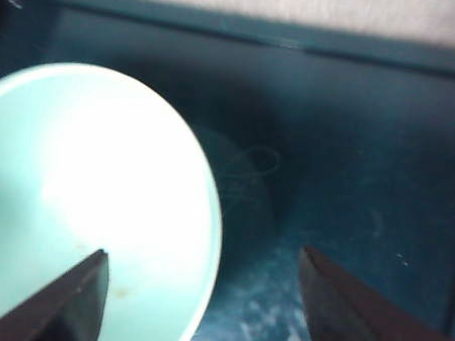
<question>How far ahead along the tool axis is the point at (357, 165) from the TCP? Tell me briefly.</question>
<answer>2.8 inches along the approach axis.</answer>
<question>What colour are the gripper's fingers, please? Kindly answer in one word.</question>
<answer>Black</answer>
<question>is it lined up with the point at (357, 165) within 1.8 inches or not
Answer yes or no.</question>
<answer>No.</answer>
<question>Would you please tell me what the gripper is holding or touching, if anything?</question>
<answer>The gripper doesn't appear to be holding anything, though one finger overlaps the pale round object in view, so it may be touching it.</answer>
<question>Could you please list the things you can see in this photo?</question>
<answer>I can see a pale, round, plate-like object on a dark blue surface, a greyish strip along the top, and two dark gripper fingers at the bottom.</answer>
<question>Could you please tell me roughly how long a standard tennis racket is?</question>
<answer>A standard adult tennis racket is about 69 centimetres (27 inches) long.</answer>
